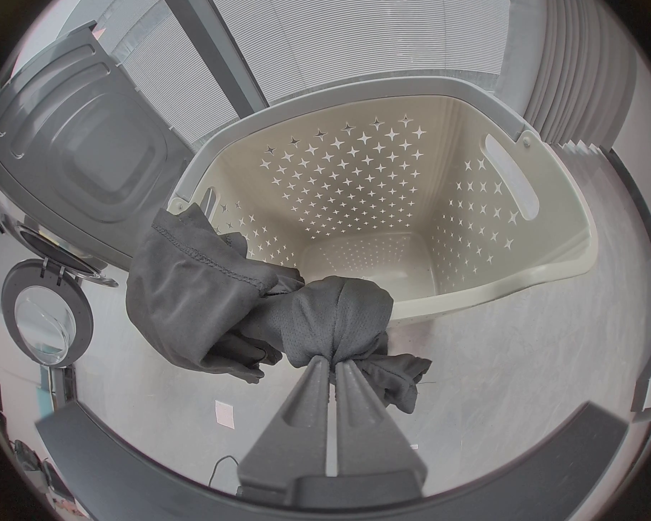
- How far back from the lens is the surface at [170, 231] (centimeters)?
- The depth is 11.8 cm.
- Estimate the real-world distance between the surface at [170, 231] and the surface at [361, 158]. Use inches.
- 10.5 in or so.
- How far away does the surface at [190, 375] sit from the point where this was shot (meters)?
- 0.462 m or so.
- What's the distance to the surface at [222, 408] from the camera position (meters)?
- That's 0.398 m.
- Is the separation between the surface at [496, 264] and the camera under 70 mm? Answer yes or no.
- no
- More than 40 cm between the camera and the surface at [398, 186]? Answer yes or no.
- no
